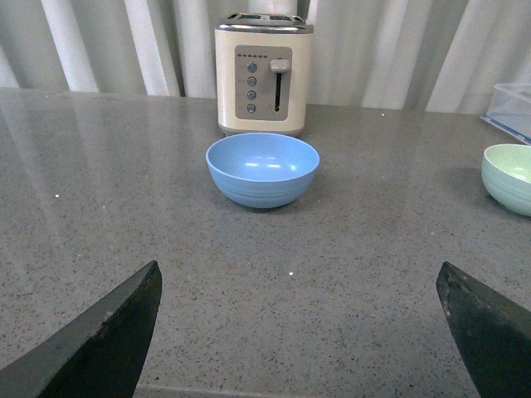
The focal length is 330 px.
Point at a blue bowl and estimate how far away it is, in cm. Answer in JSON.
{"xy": [263, 170], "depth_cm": 45.7}
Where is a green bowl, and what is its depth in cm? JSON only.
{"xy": [510, 177], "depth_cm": 38.0}
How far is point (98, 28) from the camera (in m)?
0.72
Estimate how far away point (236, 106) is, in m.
0.53
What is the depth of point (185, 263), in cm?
31.3
